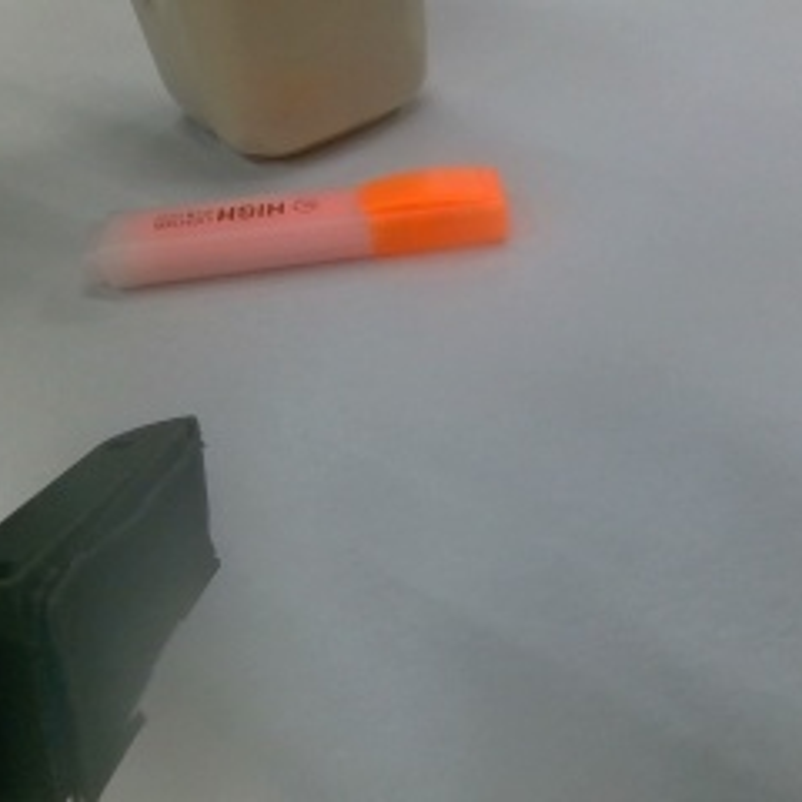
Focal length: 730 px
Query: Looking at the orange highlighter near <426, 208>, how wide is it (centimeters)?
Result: approx. 2.0 cm
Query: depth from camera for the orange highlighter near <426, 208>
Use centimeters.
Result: approx. 20.3 cm
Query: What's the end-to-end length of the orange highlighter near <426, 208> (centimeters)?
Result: approx. 11.5 cm
